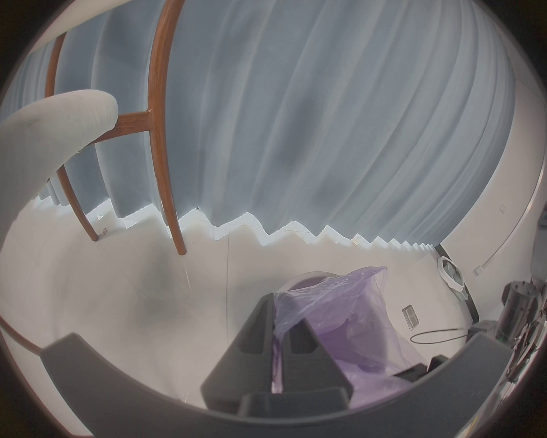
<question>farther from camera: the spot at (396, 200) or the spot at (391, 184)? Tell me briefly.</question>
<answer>Probably the spot at (396, 200).</answer>
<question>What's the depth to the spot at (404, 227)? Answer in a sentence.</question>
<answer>It's roughly 77.3 centimeters from the lens.</answer>
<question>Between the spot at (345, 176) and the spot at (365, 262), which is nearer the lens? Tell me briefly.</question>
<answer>Should be the spot at (345, 176).</answer>
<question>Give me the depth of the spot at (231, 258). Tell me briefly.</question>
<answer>Roughly 47.5 centimeters from the viewpoint.</answer>
